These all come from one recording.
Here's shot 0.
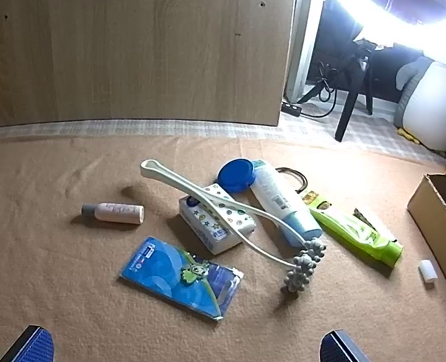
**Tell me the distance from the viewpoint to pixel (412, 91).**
about 58.8 centimeters

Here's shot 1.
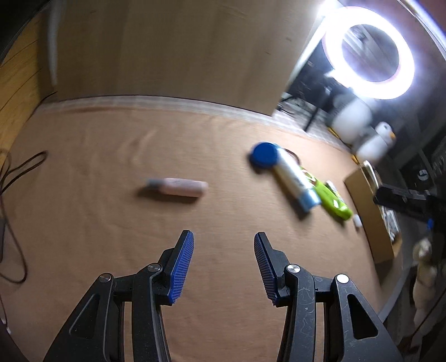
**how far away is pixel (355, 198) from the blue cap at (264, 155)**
about 28.8 centimeters

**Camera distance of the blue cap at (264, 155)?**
about 28.1 centimeters

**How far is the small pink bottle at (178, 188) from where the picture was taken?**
about 19.9 centimeters

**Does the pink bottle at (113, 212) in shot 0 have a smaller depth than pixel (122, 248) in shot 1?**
no

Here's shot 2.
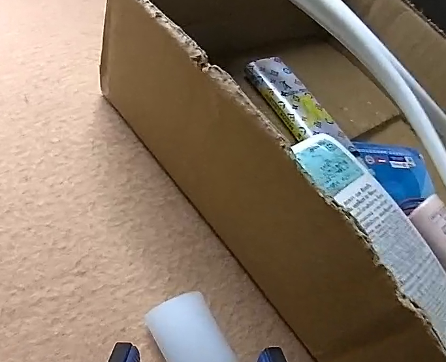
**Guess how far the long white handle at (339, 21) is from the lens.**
about 14.3 centimeters

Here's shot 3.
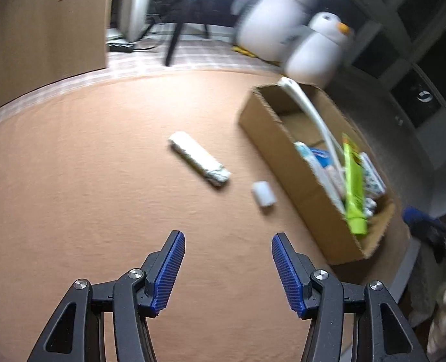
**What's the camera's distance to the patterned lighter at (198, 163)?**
about 22.3 centimeters

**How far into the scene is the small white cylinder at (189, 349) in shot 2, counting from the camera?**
about 11.5 centimeters

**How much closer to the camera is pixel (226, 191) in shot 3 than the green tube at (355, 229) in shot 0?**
14.4 centimeters

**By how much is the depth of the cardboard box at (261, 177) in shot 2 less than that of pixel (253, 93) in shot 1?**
23.4 centimeters

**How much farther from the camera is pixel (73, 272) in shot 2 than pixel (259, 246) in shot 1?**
2.7 centimeters

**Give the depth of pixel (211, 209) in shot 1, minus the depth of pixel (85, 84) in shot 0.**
-26.8 centimeters

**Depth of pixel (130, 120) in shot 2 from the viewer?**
about 16.9 centimeters

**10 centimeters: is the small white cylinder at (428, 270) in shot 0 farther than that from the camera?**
yes

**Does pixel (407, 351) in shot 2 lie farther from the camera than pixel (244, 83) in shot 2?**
no

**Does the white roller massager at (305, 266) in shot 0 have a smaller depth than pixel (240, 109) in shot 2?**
no

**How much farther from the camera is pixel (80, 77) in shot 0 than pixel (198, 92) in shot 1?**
16.0 centimeters

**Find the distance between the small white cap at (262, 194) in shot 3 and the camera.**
about 22.8 centimeters

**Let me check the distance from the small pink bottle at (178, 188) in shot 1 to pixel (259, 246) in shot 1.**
about 12.8 centimeters

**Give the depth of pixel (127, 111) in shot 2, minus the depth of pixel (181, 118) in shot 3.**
-9.1 centimeters

